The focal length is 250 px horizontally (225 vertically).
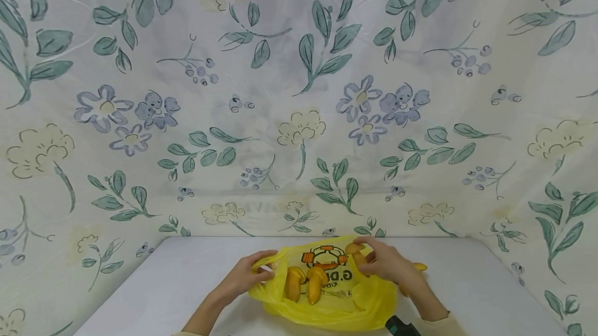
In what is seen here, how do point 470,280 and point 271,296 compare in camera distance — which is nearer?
point 271,296

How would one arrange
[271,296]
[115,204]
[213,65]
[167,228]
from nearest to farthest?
[271,296] → [213,65] → [115,204] → [167,228]

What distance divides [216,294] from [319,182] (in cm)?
37.2

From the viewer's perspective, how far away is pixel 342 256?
640 millimetres

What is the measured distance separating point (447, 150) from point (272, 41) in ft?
1.659

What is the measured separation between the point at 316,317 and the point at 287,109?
1.664 ft

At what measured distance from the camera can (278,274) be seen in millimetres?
574

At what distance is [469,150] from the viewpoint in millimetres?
595

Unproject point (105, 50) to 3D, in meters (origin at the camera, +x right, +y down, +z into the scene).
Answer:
(-0.401, -0.270, 0.536)

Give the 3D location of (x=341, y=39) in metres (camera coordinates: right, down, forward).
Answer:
(0.092, -0.310, 0.536)

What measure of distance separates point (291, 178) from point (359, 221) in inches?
10.15

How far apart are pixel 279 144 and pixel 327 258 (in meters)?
0.353

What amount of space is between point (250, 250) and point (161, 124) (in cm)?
52.5

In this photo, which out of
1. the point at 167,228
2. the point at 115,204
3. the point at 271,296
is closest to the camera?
the point at 271,296

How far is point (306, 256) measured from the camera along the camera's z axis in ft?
2.196

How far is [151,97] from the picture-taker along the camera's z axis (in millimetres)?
622

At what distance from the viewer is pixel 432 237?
752mm

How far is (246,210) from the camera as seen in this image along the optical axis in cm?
76.1

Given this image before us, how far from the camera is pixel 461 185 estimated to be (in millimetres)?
653

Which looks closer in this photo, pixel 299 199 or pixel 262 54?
pixel 262 54

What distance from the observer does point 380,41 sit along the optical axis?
0.522 meters

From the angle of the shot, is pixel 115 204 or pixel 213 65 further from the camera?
pixel 115 204

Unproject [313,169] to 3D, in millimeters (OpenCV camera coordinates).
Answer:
(40, 4, 670)
